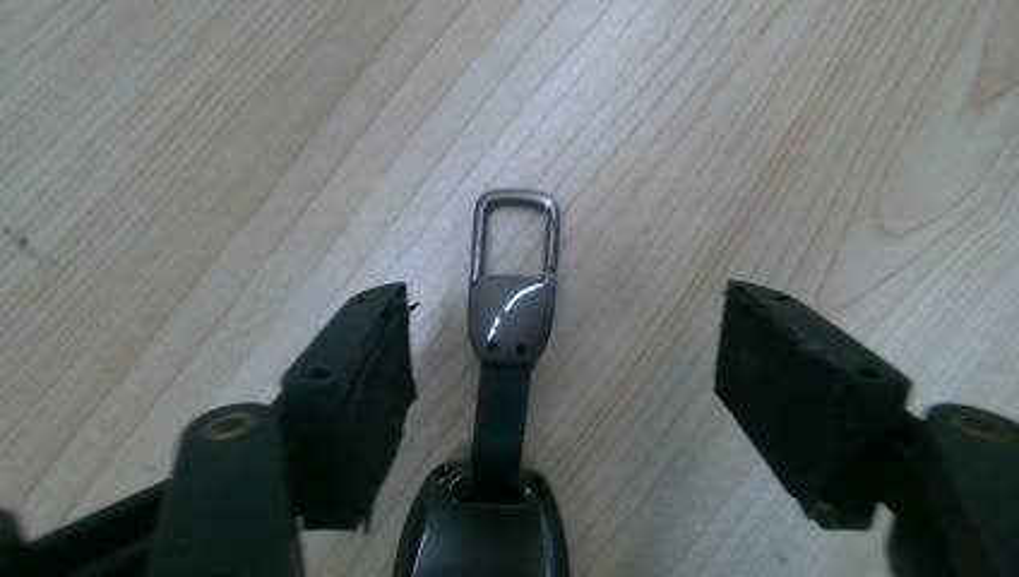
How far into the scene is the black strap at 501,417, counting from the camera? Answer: Close to 11.8 cm.
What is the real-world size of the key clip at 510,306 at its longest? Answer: 4.3 cm, roughly.
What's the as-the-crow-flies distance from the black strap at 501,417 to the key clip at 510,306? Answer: About 2.5 cm apart.
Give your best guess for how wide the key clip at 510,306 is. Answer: 2.0 cm wide.
